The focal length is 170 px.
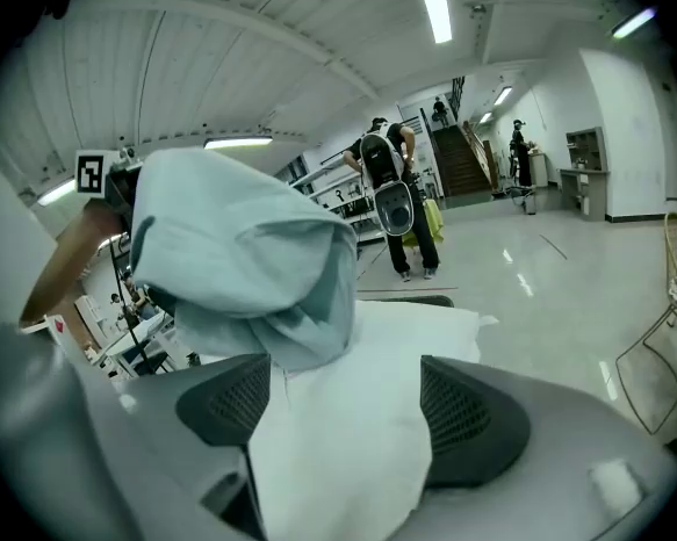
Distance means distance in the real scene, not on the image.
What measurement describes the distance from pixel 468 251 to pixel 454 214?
149.3 cm

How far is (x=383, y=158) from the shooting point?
129.4 cm

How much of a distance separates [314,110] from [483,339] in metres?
4.160

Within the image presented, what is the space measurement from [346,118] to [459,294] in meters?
3.938

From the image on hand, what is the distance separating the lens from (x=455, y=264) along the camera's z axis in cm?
175.1

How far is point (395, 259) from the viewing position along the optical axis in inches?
70.96

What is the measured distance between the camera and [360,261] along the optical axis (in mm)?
2949

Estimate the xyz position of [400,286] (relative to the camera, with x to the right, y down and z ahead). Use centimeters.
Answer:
(66.1, 16.9, 181.5)

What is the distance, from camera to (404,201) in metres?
1.390

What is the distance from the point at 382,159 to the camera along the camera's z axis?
4.279 feet

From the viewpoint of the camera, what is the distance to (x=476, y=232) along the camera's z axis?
2227 mm

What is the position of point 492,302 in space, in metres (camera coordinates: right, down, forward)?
(1.181, 0.244, 1.068)

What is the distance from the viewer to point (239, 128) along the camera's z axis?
89.53 inches

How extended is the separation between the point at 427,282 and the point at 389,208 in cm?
84.2

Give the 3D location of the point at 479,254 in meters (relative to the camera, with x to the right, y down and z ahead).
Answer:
(1.632, -0.185, 1.706)

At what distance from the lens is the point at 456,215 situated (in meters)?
2.914
